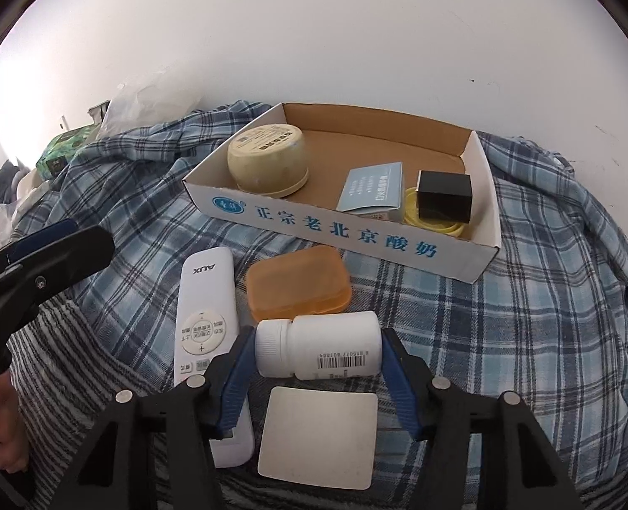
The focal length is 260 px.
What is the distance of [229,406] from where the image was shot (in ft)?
0.229

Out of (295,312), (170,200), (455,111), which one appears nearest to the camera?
(295,312)

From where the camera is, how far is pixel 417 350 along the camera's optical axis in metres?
0.129

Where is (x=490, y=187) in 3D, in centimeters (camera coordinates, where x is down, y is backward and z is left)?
(-5.3, -15.6, -13.2)

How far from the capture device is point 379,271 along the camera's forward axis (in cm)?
16.7

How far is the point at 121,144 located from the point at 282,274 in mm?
320

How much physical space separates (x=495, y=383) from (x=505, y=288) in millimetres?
72

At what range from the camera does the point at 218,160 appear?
0.727 ft

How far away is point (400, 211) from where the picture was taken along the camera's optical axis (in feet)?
0.530

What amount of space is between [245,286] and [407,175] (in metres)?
0.184

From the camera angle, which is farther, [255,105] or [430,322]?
[255,105]

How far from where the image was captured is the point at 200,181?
20.8 centimetres

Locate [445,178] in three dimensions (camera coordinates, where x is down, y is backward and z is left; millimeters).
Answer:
(-57, -164, -95)

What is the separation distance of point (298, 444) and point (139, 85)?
0.502 m

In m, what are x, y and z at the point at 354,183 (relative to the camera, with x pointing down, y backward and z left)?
(-0.056, -0.195, -0.031)

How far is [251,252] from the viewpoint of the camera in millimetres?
182

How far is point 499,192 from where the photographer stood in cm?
21.1

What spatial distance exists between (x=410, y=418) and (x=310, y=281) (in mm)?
93

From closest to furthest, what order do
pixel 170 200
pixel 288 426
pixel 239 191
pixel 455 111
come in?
pixel 288 426, pixel 239 191, pixel 170 200, pixel 455 111

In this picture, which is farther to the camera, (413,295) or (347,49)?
(347,49)

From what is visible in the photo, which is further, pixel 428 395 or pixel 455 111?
pixel 455 111

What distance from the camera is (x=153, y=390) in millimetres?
114

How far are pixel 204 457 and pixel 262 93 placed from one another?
1.462 ft
